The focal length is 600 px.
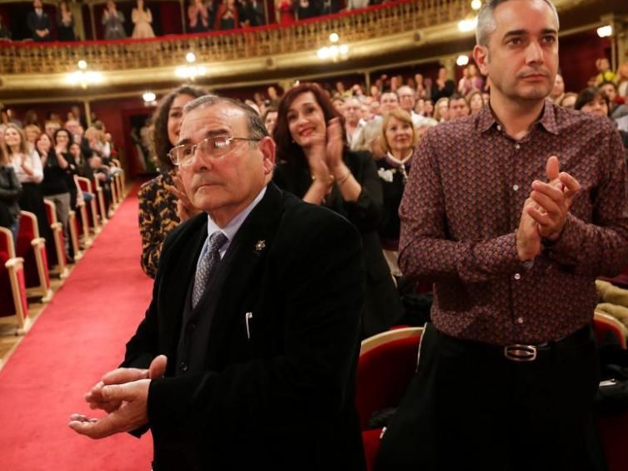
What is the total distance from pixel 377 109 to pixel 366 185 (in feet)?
18.3

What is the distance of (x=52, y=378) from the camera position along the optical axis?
3.71 metres

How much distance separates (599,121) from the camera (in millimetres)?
1333

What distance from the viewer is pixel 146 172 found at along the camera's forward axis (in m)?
17.5

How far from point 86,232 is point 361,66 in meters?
9.48

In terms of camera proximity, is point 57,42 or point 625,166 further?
point 57,42

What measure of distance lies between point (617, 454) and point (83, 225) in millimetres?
7133

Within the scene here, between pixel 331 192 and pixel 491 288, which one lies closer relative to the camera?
pixel 491 288

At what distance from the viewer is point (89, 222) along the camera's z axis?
876 centimetres

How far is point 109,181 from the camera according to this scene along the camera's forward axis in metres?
10.3

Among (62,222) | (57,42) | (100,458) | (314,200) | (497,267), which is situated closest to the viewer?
(497,267)

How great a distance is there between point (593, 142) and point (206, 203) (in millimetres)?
857

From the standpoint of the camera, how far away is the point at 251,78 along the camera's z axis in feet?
52.8

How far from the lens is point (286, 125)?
2.26m

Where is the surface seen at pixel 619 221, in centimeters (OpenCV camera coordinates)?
(67, -3, 131)

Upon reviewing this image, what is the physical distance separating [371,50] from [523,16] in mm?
13179

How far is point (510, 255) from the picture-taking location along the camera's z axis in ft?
3.95

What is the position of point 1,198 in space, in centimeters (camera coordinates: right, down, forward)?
(-260, -31, 503)

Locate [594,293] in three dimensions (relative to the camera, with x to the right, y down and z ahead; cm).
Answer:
(64, 13, 136)

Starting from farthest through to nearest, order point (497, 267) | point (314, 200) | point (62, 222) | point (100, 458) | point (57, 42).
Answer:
point (57, 42) → point (62, 222) → point (100, 458) → point (314, 200) → point (497, 267)

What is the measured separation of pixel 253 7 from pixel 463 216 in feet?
53.6

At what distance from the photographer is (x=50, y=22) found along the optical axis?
1664 cm
